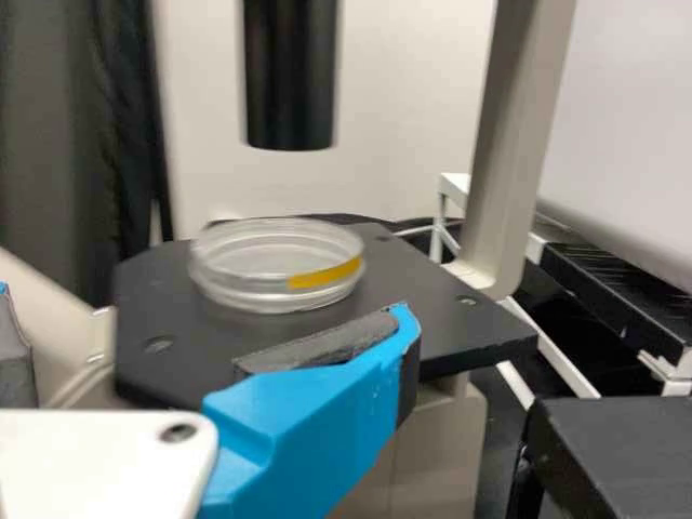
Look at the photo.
Q: distance between the dark cylinder @ (289, 76) and the spot at pixel (372, 133)? Answer in mm. Return JSON.
A: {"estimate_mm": 780}
Q: Is it the spot at pixel (313, 140) or the spot at pixel (90, 16) that's farther from the camera? Return JSON.
A: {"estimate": "spot at pixel (90, 16)"}
Q: Does this frame include the dish? Return JSON.
A: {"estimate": true}
Q: Who is nearer to the camera, the spot at pixel (40, 84) or the stage @ (454, 314)? Return JSON.
A: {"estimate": "stage @ (454, 314)"}
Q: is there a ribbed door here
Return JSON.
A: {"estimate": false}
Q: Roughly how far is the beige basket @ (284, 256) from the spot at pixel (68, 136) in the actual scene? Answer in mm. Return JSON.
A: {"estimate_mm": null}
Q: Is distance camera to the spot at pixel (665, 102) smaller than 200 millimeters? Return JSON.
A: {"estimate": false}
